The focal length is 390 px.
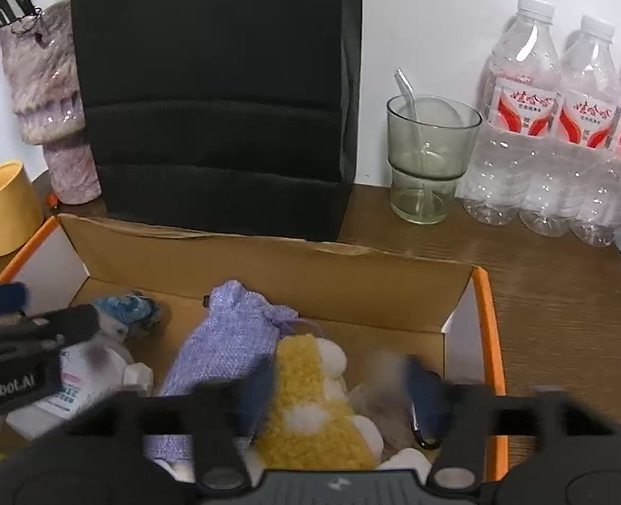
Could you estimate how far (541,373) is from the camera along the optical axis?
9.68 inches

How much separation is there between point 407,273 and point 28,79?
1.364ft

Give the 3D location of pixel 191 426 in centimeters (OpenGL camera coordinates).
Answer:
(-2.4, -3.5, -7.1)

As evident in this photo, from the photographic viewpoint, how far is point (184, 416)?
7.6 centimetres

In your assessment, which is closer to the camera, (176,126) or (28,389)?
(28,389)

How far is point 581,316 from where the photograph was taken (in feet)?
0.928

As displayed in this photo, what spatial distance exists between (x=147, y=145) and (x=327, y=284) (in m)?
0.220

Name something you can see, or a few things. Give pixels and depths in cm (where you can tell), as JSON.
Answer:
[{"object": "yellow plush", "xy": [313, 391], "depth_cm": 18.9}, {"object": "purple pouch", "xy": [229, 343], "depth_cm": 21.5}, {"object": "blurred pale packet", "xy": [382, 364], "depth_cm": 26.0}, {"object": "orange cardboard box", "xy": [287, 269], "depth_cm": 26.4}, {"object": "glass", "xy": [425, 158]}]

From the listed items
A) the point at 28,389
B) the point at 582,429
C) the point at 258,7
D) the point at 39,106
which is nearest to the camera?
the point at 582,429

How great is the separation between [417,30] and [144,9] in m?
0.247

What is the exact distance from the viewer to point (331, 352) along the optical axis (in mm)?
208

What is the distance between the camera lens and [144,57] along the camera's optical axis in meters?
0.284

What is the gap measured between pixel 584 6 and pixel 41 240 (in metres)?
0.524

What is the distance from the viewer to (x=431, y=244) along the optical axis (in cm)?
36.1

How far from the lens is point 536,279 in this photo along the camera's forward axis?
12.51 inches

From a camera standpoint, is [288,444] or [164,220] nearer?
[288,444]

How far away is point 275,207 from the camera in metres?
0.349

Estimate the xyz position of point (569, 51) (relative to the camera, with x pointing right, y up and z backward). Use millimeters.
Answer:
(232, 189, -268)
